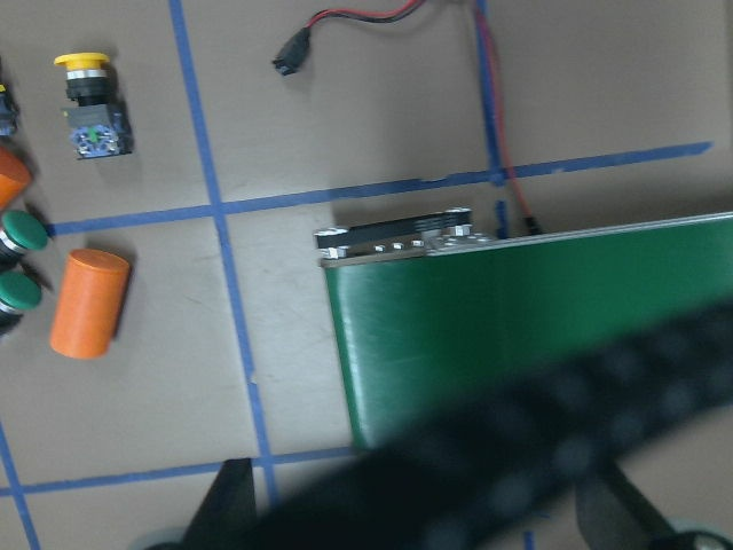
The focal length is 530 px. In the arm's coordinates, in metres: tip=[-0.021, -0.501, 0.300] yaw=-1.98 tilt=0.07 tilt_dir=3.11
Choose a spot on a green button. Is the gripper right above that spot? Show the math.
Green button: pixel (26, 232)
Going straight down, the gripper lands at: (379, 296)
Gap right in the picture ≈ -0.286 m
Gap up in the picture ≈ 0.051 m
Picture right, in the arm's axes = (cos(yaw), sin(yaw)) = (cos(-1.98), sin(-1.98)) = (-0.398, -0.917)
Picture up, in the arm's axes = (-sin(yaw), cos(yaw)) = (0.917, -0.398)
Move = gap right × picture right + gap up × picture up = -0.286 × (-0.398, -0.917) + 0.051 × (0.917, -0.398) = (0.161, 0.242) m
New position = tip + move = (-0.021, -0.501) + (0.161, 0.242) = (0.140, -0.259) m
Length of the move = √(0.161² + 0.242²) = 0.291 m
Lined up (within 0.02 m)? 0.291 ≥ 0.02, so no
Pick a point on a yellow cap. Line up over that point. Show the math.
Yellow cap: pixel (89, 60)
Going straight down, the gripper lands at: (379, 296)
Gap right in the picture ≈ -0.216 m
Gap up in the picture ≈ 0.181 m
Picture right, in the arm's axes = (cos(yaw), sin(yaw)) = (cos(-1.98), sin(-1.98)) = (-0.398, -0.917)
Picture up, in the arm's axes = (-sin(yaw), cos(yaw)) = (0.917, -0.398)
Move = gap right × picture right + gap up × picture up = -0.216 × (-0.398, -0.917) + 0.181 × (0.917, -0.398) = (0.252, 0.126) m
New position = tip + move = (-0.021, -0.501) + (0.252, 0.126) = (0.231, -0.375) m
Length of the move = √(0.252² + 0.126²) = 0.282 m
Lined up before moving (within 0.02 m)? 0.282 ≥ 0.02, so no
